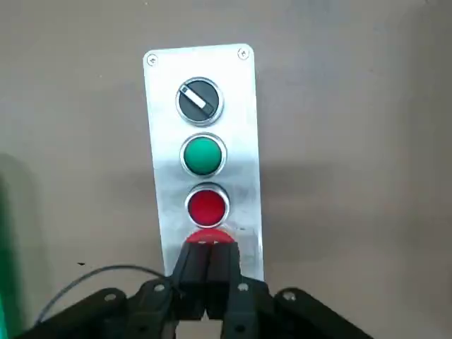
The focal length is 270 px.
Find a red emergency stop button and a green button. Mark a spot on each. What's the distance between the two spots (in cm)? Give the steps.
Red emergency stop button: pixel (209, 236), depth: about 17.4 cm
Green button: pixel (202, 155), depth: about 17.2 cm
Gap in the image plane: about 5.2 cm
Depth gap = 17.4 - 17.2 = 0.2 cm
Straight-line distance = sqrt(gap in the image plane^2 + depth gap^2) = sqrt(5.2^2 + 0.2^2) = 5.2 cm
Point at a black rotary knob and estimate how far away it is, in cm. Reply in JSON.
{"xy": [198, 100], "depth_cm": 16.4}
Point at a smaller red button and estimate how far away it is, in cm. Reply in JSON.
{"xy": [206, 207], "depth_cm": 17.5}
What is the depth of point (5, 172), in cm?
25.6
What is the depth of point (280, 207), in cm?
25.5
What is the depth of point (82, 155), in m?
0.252
